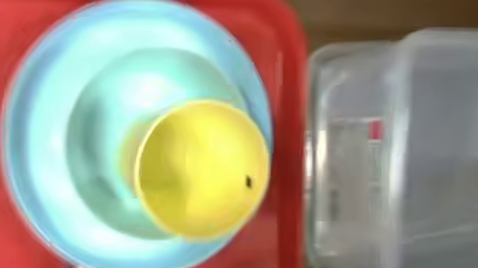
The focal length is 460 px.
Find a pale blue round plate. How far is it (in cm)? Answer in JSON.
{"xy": [34, 139], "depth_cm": 29.6}
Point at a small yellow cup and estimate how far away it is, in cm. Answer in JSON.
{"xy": [203, 169], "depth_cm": 26.1}
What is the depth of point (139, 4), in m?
0.30
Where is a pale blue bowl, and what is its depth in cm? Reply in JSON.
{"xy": [104, 111], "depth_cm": 31.2}
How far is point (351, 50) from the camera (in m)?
0.37
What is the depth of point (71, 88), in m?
0.30
